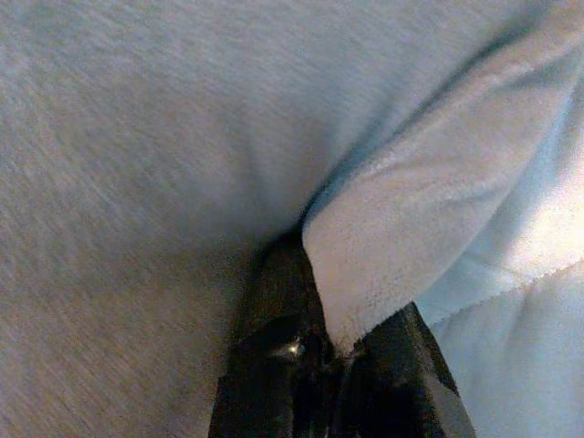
For the log: distance between the spot at pixel (x=423, y=174) and the grey fabric at (x=411, y=227)?
Answer: 10 millimetres
In this picture, how far from the camera is the grey fabric at (x=411, y=227)?
Answer: 66 millimetres
what depth is the spot at pixel (x=303, y=175) at
Answer: 69 millimetres
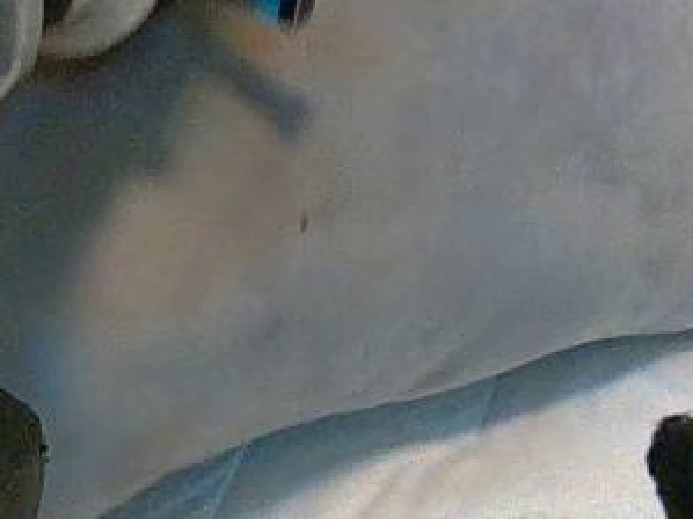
For the log: distance between the grey pillow at (x=464, y=144) and the spot at pixel (x=575, y=515)?
Answer: 141 millimetres
In this picture, how far from the camera is the grey pillow at (x=464, y=144)?
Answer: 308 millimetres
what depth is the spot at pixel (x=249, y=490) at
Answer: 348 millimetres
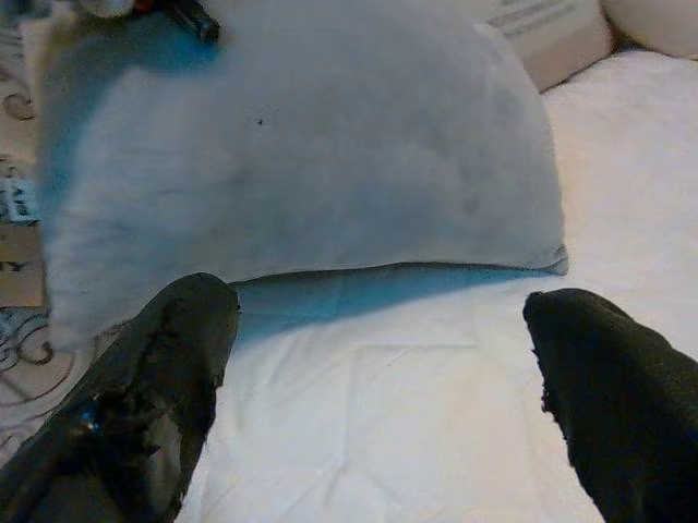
For the log: distance between the pillow at (x=307, y=141) and the spot at pixel (x=592, y=163)?
Answer: 467 millimetres
In this picture, how far from the camera is the pillow at (x=307, y=141)?
Answer: 255 millimetres
what depth is the spot at pixel (x=507, y=21) at
Answer: 581 millimetres
